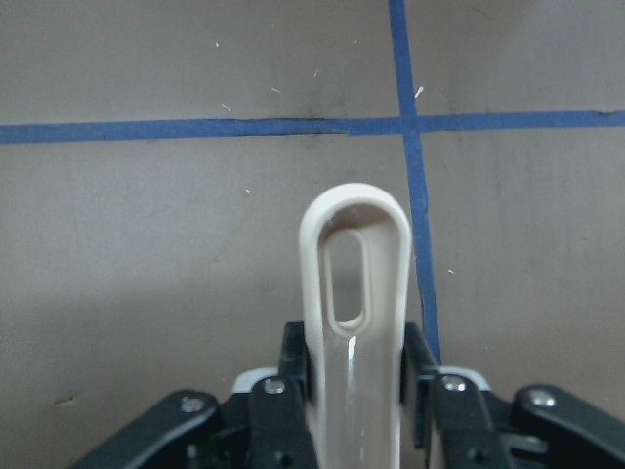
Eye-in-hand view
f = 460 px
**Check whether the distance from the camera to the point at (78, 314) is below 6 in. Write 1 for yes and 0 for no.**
0

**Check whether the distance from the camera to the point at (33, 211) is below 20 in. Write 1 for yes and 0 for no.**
1

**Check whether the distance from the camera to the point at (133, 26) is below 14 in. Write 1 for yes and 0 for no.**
1

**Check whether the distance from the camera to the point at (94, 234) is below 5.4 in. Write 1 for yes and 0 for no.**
0

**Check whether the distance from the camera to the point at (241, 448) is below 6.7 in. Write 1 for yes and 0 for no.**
1

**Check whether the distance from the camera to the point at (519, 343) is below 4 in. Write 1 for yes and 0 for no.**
0

